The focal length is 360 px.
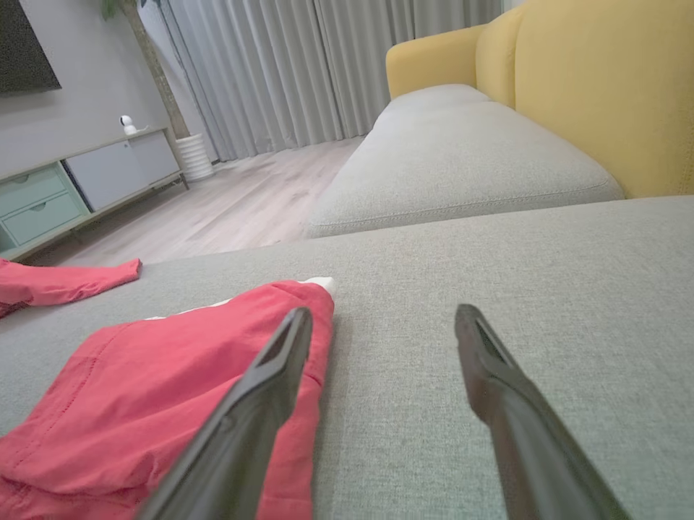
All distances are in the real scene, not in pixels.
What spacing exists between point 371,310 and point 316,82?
3738mm

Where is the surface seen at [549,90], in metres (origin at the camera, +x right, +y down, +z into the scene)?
(0.542, -0.456, 0.936)

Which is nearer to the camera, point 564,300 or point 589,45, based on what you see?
point 564,300

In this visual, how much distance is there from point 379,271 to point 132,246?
2051 mm

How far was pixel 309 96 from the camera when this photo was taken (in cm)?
364.7

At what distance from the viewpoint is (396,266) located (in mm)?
330

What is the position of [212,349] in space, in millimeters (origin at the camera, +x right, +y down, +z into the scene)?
(-75, 51, 202)

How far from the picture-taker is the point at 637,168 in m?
0.52

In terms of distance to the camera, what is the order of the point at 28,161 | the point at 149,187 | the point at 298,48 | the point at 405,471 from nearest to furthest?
the point at 405,471, the point at 28,161, the point at 149,187, the point at 298,48

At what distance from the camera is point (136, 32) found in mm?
3015

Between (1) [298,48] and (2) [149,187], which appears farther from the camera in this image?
(1) [298,48]

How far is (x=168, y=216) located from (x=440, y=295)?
2482 millimetres

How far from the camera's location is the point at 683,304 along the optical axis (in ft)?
0.67

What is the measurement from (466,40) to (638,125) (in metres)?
2.25

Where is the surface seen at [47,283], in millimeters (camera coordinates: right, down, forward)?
(-378, 30, 471)

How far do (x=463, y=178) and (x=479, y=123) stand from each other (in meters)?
0.44

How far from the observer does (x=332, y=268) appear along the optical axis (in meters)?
0.35

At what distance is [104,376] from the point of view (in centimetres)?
21.5

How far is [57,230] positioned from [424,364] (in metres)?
2.44

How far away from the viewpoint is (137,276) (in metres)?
0.48

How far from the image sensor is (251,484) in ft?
0.21

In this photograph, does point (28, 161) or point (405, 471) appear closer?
point (405, 471)

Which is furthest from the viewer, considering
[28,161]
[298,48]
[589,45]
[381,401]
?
[298,48]
